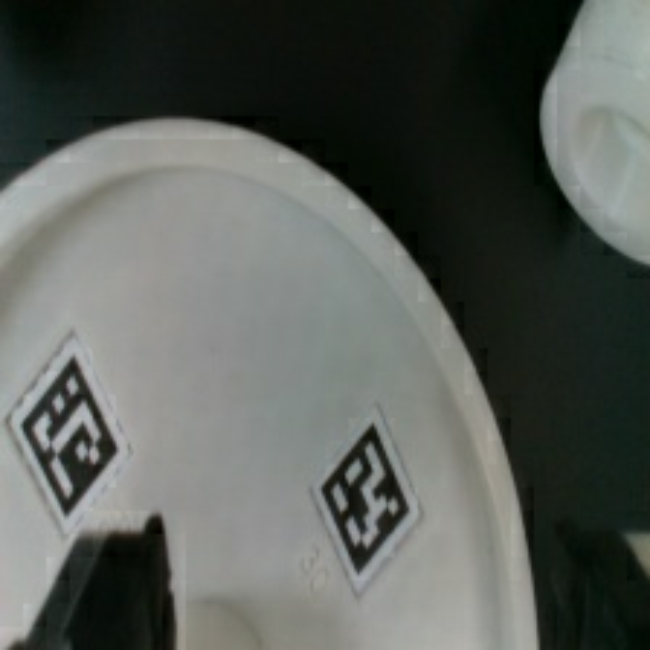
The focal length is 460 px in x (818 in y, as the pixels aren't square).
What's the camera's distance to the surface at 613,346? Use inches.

Depth: 5.8 in.

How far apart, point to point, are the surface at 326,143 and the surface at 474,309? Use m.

Roughly 0.054 m in a straight line.

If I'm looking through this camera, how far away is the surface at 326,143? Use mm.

Roughly 137 mm.

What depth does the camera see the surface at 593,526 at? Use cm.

Around 15.2 cm.

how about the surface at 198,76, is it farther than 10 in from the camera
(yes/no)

No.

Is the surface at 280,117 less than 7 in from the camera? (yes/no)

Yes.

